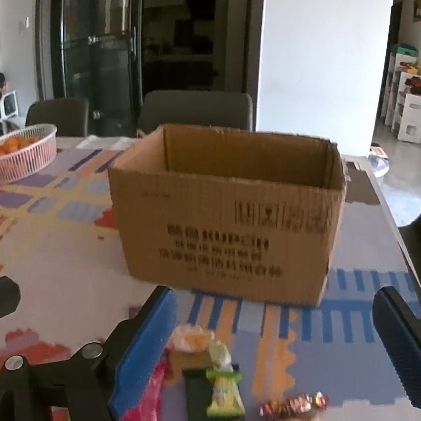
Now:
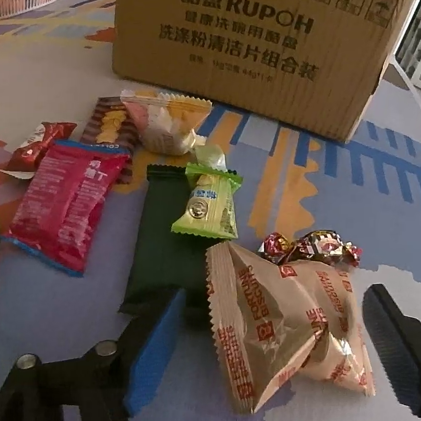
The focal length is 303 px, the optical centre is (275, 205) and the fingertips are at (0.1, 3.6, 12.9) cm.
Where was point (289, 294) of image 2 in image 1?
out of view
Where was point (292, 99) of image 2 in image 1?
[269, 289]
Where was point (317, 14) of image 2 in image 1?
[270, 235]
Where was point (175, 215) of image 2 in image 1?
[206, 404]
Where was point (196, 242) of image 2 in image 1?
[222, 417]
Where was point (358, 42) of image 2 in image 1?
[306, 248]
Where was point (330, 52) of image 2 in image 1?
[287, 258]
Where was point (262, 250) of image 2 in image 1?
[261, 413]
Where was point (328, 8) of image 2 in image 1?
[276, 230]
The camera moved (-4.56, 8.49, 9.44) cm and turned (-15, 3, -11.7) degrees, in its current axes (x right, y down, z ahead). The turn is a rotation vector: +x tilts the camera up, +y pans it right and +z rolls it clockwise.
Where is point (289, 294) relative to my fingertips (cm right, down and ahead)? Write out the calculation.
Match in image 1: out of view, so can't triangulate
Depth by eye ~ 10.2 cm
Right of the camera = (x - centre x) * depth / focal length = (289 - 275) * 10.2 / 303 = 0.5 cm
Down from the camera = (y - centre y) * depth / focal length = (294 - 205) * 10.2 / 303 = 3.0 cm
From the fingertips = (right, down, depth) - fingertips = (0.5, 3.0, 10.2) - (0.1, 3.6, 12.9) = (0.4, -0.6, -2.7) cm
Is that point where the fingertips would close? maybe
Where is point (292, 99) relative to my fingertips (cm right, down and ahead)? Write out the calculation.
Match in image 1: (269, 289)
Lens distortion: too large to triangulate
Depth by eye ~ 23.0 cm
Right of the camera ~ 1.3 cm
Down from the camera ~ -8.4 cm
From the fingertips = (right, down, depth) - fingertips = (1.3, -8.4, 23.0) - (0.1, 3.6, 12.9) = (1.2, -12.0, 10.1) cm
Is that point where the fingertips would close? no
